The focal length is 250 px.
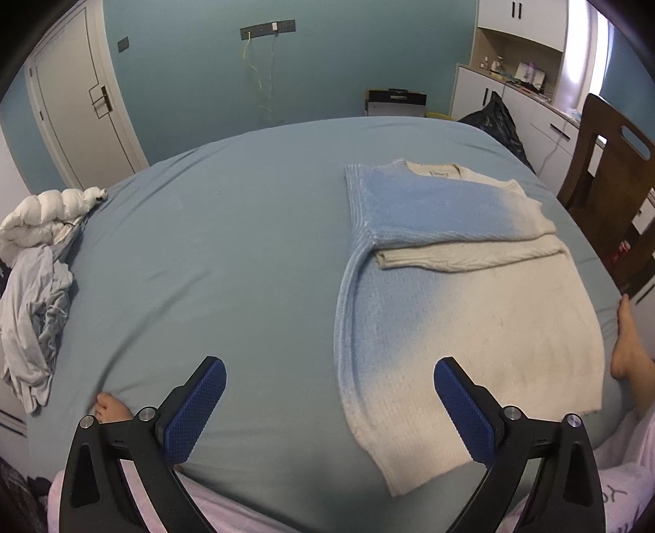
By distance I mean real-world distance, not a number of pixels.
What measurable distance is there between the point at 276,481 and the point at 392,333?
246 millimetres

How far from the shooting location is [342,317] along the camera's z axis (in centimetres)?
33.6

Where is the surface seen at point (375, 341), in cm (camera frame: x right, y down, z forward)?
(6.4, 9.8, 32.0)

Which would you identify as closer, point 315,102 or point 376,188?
point 376,188

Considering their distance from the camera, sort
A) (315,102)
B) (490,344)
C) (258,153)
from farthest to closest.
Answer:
(315,102), (258,153), (490,344)

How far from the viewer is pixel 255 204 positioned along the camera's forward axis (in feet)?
1.67

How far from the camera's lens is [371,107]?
1.43 m

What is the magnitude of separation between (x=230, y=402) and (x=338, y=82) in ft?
5.66

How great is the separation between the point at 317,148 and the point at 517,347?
0.66 m

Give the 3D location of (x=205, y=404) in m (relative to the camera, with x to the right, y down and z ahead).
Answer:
(-0.050, 0.055, 0.083)

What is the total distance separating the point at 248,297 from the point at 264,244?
108 millimetres

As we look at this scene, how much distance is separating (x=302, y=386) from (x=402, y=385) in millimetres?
126

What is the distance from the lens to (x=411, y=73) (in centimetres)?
131.1

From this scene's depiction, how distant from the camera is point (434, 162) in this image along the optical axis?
614 millimetres

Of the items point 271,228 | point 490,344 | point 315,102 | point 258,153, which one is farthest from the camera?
point 315,102

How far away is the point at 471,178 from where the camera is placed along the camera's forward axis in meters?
0.56

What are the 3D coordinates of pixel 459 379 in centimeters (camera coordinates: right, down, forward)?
(5.3, 4.4, 8.5)

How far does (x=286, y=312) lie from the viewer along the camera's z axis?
354 mm

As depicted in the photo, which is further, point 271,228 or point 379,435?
point 271,228

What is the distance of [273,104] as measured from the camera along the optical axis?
4.424 feet

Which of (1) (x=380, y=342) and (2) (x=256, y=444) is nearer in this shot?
(2) (x=256, y=444)

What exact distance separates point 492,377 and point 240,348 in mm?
356

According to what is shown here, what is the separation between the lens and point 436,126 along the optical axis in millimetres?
803
